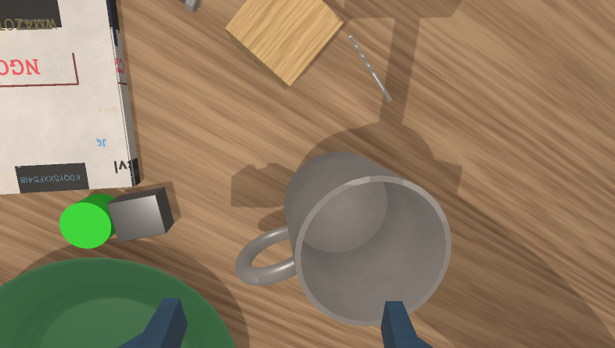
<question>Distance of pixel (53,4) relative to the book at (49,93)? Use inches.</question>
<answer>2.1 inches.</answer>
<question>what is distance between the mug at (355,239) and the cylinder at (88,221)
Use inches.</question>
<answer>7.4 inches.</answer>
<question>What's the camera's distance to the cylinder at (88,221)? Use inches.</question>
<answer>8.7 inches.</answer>
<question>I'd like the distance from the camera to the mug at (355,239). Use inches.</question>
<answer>10.6 inches.</answer>
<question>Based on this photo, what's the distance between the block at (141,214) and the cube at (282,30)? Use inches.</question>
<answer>5.8 inches.</answer>
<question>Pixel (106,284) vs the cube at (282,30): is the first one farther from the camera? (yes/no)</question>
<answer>Yes.</answer>
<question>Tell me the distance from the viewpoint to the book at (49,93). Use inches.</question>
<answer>8.4 inches.</answer>
